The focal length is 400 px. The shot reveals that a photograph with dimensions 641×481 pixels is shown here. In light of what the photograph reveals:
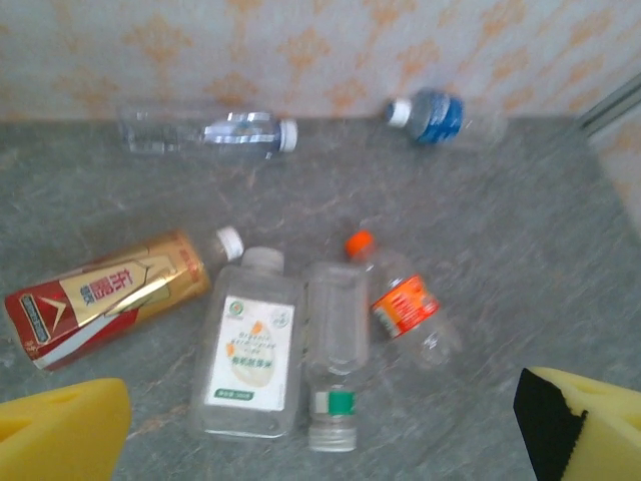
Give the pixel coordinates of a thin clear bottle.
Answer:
(205, 133)

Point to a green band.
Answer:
(341, 403)

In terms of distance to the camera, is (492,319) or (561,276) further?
(561,276)

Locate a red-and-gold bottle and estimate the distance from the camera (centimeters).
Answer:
(105, 296), 29.6 centimeters

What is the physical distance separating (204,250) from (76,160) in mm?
158

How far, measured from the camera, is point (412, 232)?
0.484 metres

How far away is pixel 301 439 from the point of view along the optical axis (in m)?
0.361

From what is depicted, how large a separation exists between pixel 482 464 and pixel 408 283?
0.671 feet

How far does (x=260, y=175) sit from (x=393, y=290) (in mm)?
195

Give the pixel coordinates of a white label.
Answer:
(248, 346)

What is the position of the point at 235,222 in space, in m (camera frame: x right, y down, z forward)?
(-0.085, -0.020, 0.421)

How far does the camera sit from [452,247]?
0.495 meters

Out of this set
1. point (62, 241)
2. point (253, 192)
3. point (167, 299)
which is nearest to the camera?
point (167, 299)

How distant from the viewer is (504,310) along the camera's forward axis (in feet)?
1.582

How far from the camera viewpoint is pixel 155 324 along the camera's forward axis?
360mm

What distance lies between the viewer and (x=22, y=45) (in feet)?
1.090

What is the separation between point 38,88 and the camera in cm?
37.4

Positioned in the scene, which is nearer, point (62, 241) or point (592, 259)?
point (62, 241)

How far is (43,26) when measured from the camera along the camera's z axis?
32.2 cm

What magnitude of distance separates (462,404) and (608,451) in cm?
39.8

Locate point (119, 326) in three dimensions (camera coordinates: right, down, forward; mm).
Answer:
(-152, 66, 304)
